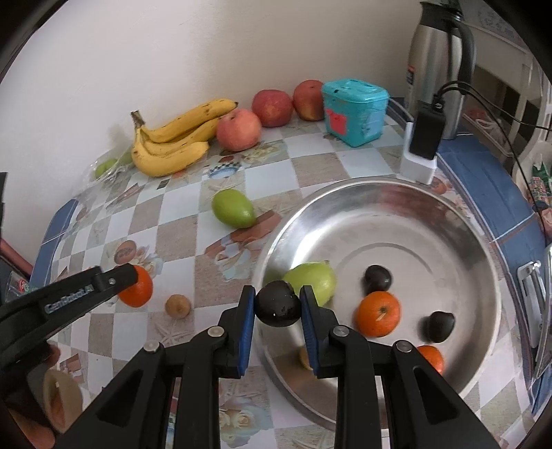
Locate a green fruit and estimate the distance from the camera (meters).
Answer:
(233, 209), 0.219 meters

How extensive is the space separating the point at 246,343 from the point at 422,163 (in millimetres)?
276

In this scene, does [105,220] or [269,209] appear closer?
[269,209]

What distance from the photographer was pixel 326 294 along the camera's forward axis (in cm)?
15.6

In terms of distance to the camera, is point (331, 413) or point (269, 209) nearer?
point (331, 413)

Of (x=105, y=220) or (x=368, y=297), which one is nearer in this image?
(x=368, y=297)

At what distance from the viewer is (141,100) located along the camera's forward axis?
321 millimetres

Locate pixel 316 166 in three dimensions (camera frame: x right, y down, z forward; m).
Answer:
(0.056, -0.095, 0.270)

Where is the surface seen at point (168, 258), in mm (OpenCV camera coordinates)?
(-131, 26, 238)

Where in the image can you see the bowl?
(480, 244)

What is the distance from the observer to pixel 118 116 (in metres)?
0.331

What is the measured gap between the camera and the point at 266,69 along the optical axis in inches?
12.75

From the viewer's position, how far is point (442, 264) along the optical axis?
168mm

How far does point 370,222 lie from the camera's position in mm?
210

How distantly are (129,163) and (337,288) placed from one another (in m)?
0.466

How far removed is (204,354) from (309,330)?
0.151 ft

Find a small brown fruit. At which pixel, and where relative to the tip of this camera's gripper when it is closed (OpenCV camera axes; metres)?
(177, 305), offset (-0.096, 0.030, 0.054)

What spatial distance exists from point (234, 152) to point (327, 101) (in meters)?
0.171

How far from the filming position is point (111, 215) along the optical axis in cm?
31.5

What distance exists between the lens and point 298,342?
16.3 cm
